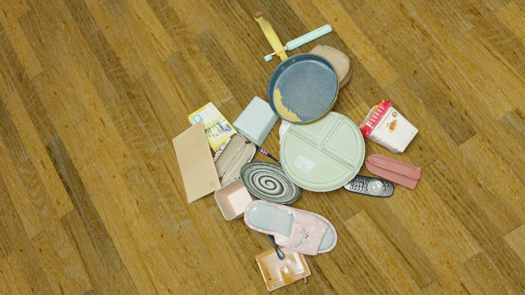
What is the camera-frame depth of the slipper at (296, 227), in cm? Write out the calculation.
Opposite edges: (244, 214), (337, 241)
Physical size across the line of sight ~ 25.6 cm
Apparent size = sqrt((337 - 244)**2 + (241 - 214)**2) = 97 px
Focal length ~ 380 px
Distance from the camera = focal length * physical size / apparent size = 380 * 25.6 / 97 = 100.3 cm
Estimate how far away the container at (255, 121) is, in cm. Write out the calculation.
Opposite edges: (269, 104), (245, 137)
Physical size across the line of sight ~ 11.9 cm
Apparent size = sqrt((269 - 245)**2 + (137 - 104)**2) = 41 px
Distance from the camera = focal length * physical size / apparent size = 380 * 11.9 / 41 = 110.3 cm
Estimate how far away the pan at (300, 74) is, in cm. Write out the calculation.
Opposite edges: (259, 12), (276, 114)
Physical size across the line of sight ~ 28.5 cm
Apparent size = sqrt((276 - 259)**2 + (114 - 12)**2) = 103 px
Distance from the camera = focal length * physical size / apparent size = 380 * 28.5 / 103 = 105.1 cm
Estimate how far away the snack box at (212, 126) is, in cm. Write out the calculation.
Opposite edges: (198, 109), (226, 142)
Physical size across the line of sight ~ 13.2 cm
Apparent size = sqrt((226 - 198)**2 + (142 - 109)**2) = 43 px
Distance from the camera = focal length * physical size / apparent size = 380 * 13.2 / 43 = 116.7 cm
